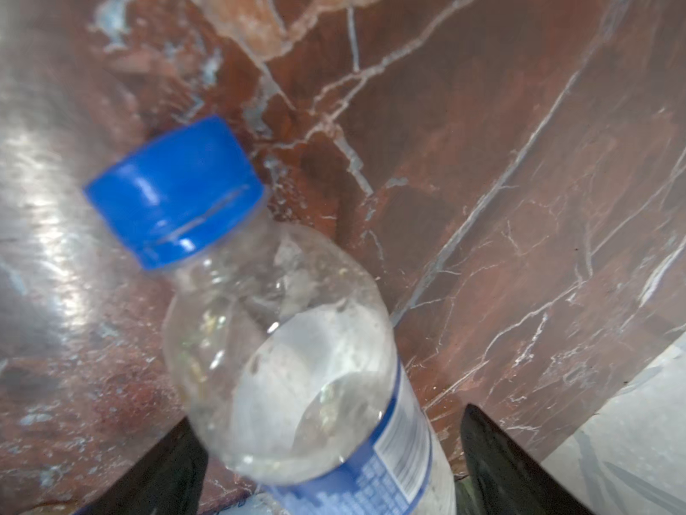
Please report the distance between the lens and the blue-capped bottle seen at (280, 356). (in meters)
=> 0.058
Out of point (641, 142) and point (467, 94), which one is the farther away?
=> point (641, 142)
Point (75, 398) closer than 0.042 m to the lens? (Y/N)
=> N
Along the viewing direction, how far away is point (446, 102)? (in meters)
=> 0.091
